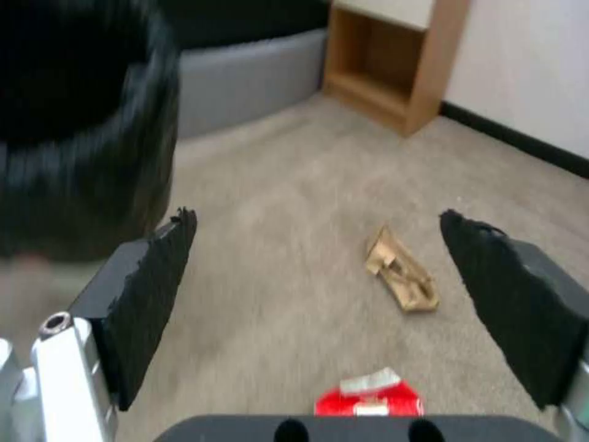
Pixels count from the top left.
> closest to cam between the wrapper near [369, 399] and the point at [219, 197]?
wrapper near [369, 399]
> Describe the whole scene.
The view looks down past two dark gripper fingers at a beige carpet, where a crumpled gold-brown piece and a red and white item lie. A large, blurry black container fills the upper left. Behind are a grey curved surface, a wooden unit with an open compartment and a pale wall with a dark skirting strip.
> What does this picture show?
A gripper is held above a beige carpeted floor with a crumpled gold-brown item and a red and white item lying on it.
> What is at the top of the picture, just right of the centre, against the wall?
It is a piece of light wooden furniture with an open compartment.
